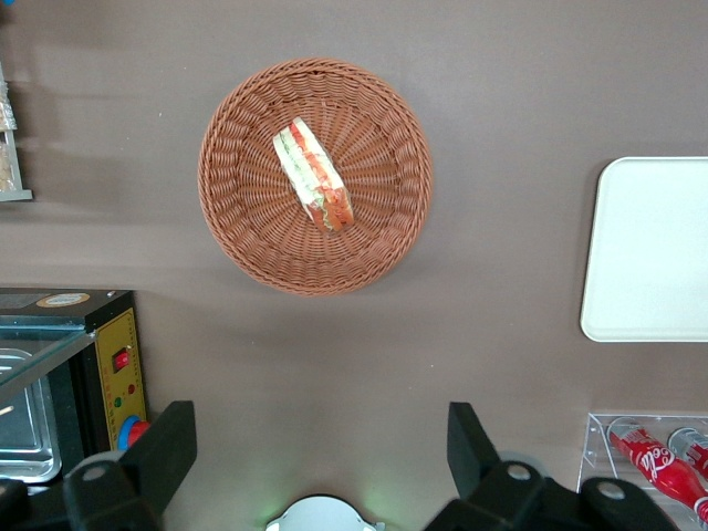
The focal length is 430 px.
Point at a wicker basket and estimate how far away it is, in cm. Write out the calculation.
Pixel: (238, 210)
Edge pixels: (315, 59), (315, 295)
Apparent size = 295 - 59 = 236 px
Real size ≈ 29.0 cm
Distance = focal length · real size / apparent size = 430 · 29.0 / 236 = 52.8 cm
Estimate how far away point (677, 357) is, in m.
0.645
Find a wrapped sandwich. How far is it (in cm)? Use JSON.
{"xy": [312, 174], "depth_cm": 48.3}
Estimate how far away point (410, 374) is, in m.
0.658
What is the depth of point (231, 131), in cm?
54.1
